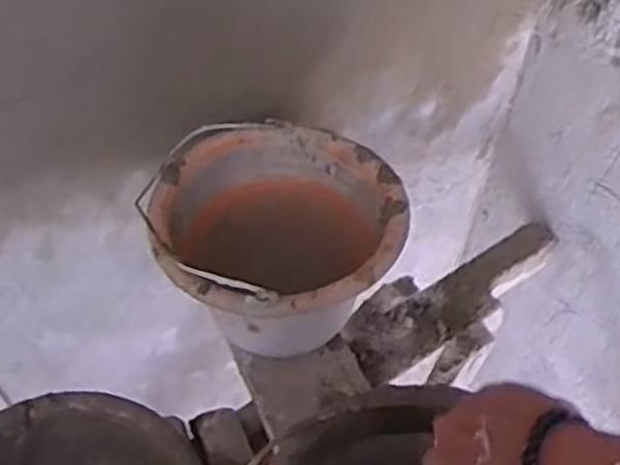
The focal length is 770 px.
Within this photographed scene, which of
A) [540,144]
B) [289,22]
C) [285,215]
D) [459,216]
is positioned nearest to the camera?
[289,22]

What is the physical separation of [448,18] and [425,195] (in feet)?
1.195

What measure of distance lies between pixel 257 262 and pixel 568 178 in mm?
396

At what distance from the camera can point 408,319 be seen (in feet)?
3.153

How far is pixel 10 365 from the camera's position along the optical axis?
4.139 feet

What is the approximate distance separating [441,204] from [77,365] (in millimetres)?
673

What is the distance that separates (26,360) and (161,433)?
2.292 ft

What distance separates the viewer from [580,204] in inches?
37.53

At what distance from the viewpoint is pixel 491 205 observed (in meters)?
1.214

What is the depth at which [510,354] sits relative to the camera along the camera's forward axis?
1201 millimetres

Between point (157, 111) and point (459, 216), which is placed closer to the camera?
point (157, 111)

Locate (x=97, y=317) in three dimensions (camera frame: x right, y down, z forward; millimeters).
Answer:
(-340, 137, 1219)

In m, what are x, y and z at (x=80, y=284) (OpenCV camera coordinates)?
(-0.339, 0.077, 1.122)

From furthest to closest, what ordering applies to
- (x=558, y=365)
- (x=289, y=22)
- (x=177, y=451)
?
(x=558, y=365)
(x=289, y=22)
(x=177, y=451)

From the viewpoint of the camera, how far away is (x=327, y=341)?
86.8cm

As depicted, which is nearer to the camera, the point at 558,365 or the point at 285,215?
the point at 285,215

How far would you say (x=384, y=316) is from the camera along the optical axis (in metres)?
0.954

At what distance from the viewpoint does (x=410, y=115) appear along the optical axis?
1.020m

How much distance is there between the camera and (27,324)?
1.170 m

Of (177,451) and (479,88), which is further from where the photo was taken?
(479,88)

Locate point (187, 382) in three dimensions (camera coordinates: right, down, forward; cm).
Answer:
(-23.8, 29.2, 148.8)

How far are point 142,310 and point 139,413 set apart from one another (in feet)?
1.938

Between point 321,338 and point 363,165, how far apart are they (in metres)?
0.193
